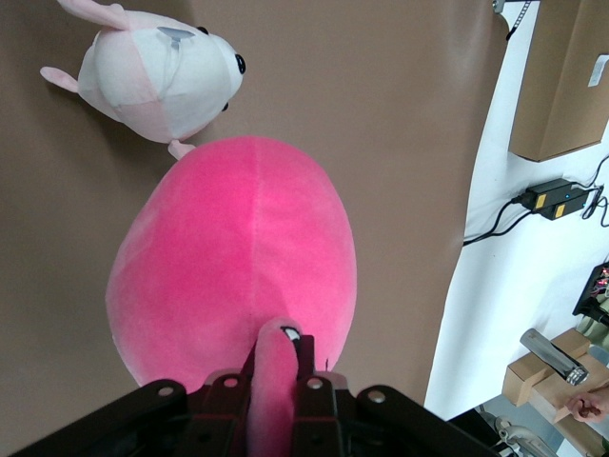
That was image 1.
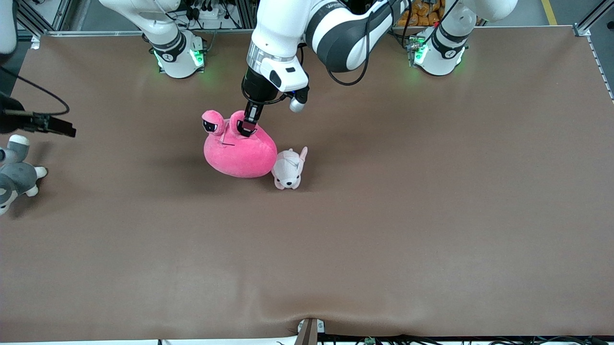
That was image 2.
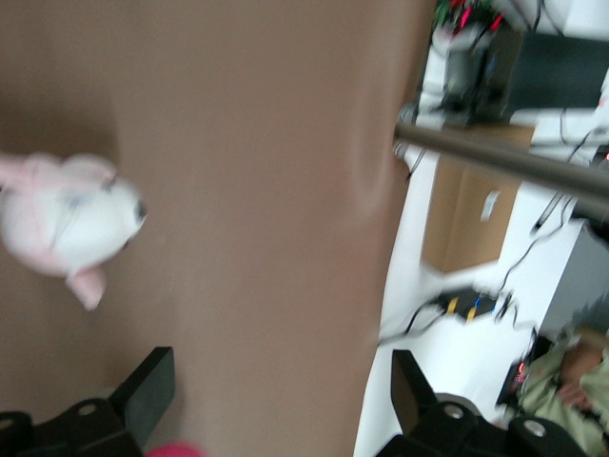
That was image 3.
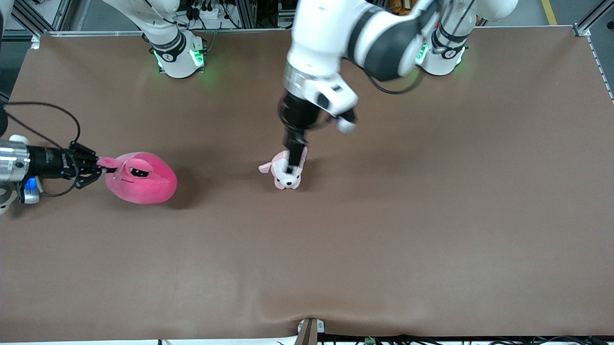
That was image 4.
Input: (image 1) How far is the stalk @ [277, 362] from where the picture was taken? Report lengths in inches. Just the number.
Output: 4.7
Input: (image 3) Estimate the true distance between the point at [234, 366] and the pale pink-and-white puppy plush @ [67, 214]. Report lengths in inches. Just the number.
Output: 17.5
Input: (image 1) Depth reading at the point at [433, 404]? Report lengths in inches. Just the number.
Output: 42.8
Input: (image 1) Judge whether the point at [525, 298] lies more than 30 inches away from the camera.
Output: Yep.
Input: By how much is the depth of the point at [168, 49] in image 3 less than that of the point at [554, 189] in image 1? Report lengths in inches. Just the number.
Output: 13.9
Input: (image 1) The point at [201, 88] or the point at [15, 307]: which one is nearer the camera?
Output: point at [201, 88]
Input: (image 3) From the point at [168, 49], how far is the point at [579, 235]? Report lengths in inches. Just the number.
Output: 43.5
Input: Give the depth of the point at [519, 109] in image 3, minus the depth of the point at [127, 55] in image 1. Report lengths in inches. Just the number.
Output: 12.9
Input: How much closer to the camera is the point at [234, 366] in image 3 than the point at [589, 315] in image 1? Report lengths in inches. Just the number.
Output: 20.8
